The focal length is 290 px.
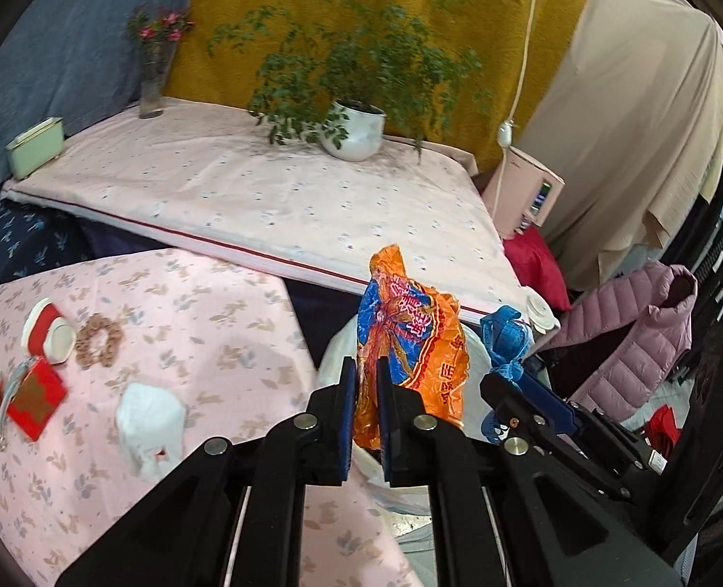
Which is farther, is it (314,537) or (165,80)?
(165,80)

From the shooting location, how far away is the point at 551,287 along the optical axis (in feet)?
2.489

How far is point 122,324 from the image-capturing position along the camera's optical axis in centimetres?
27.9

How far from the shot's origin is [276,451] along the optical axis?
0.066 m

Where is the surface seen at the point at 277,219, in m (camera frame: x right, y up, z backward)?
(-0.131, 0.114, -0.435)

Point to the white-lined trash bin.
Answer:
(336, 355)

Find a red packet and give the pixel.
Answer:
[35, 398]

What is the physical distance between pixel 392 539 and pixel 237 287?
35.8cm

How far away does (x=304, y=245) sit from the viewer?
41.0 cm

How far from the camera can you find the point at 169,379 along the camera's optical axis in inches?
10.34

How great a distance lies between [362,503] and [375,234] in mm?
395

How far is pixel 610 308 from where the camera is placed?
61.6 centimetres

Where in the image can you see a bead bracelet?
(99,346)

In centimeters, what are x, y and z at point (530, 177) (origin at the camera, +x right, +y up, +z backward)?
(44.0, 30.1, -63.4)

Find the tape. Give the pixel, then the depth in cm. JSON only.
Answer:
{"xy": [505, 341], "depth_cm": 16.1}

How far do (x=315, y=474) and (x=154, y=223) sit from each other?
459 mm

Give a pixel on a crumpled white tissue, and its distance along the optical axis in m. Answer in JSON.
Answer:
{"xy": [149, 420], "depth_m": 0.207}

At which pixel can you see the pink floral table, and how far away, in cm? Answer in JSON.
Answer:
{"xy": [197, 322], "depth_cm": 32.2}

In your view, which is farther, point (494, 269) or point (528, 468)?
point (494, 269)

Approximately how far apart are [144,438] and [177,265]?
0.252 metres

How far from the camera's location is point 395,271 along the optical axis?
161 mm

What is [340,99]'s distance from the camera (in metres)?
0.622

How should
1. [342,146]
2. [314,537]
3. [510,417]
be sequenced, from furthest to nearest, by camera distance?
[342,146], [314,537], [510,417]
